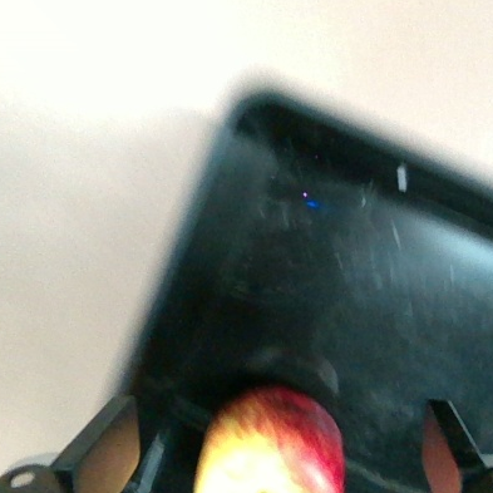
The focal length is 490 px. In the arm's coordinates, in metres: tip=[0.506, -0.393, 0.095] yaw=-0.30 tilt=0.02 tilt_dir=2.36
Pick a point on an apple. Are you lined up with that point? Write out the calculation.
Apple: pixel (270, 471)
Going straight down, the gripper lands at: (295, 344)
Gap right in the image ≈ -0.008 m
Gap up in the image ≈ -0.036 m
Image right, in the arm's axes = (cos(yaw), sin(yaw)) = (cos(-0.30), sin(-0.30)) = (0.955, -0.296)
Image up, in the arm's axes = (-sin(yaw), cos(yaw)) = (0.296, 0.955)
Move = gap right × image right + gap up × image up = -0.008 × (0.955, -0.296) + (-0.036) × (0.296, 0.955) = (-0.018, -0.032) m
Target = tip + move = (0.506, -0.393) + (-0.018, -0.032) = (0.488, -0.425) m
Distance to move = √((-0.018)² + (-0.032)²) = 0.037 m
Lined up (within 0.02 m)? 0.037 ≥ 0.02, so no
